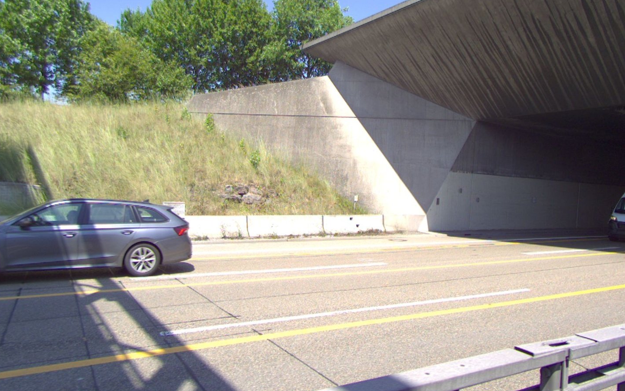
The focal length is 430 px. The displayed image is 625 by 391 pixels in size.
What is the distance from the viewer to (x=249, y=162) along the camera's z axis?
21.5 meters

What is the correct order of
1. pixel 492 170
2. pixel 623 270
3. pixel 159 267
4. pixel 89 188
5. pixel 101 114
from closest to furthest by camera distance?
pixel 159 267, pixel 623 270, pixel 89 188, pixel 101 114, pixel 492 170

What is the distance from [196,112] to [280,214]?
10.6m

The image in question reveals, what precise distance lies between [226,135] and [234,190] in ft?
14.2

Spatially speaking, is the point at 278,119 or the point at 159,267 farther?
the point at 278,119

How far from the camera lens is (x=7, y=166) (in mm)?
16221

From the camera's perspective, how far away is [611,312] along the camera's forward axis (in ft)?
20.8

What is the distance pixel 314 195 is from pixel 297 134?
4.20 metres

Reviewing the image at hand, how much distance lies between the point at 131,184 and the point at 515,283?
49.3ft

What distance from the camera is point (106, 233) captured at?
7.89 metres

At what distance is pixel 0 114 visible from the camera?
757 inches

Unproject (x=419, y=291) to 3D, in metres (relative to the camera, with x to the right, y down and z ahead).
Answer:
(1.84, 1.58, 7.45)

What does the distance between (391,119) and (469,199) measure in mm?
5939

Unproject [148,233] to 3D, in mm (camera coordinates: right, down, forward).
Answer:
(-3170, 711, 8223)

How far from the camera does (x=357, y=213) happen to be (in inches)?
767

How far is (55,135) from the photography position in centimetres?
1890

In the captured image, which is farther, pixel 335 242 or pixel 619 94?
pixel 619 94

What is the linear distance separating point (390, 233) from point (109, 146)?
43.9 feet

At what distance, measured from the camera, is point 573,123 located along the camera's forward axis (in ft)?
78.4

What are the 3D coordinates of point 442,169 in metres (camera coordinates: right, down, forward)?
(6.70, -1.29, 22.61)

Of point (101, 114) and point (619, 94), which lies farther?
point (101, 114)

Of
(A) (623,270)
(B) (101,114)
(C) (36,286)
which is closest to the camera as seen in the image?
(C) (36,286)

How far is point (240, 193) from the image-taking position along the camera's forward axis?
20.2 m
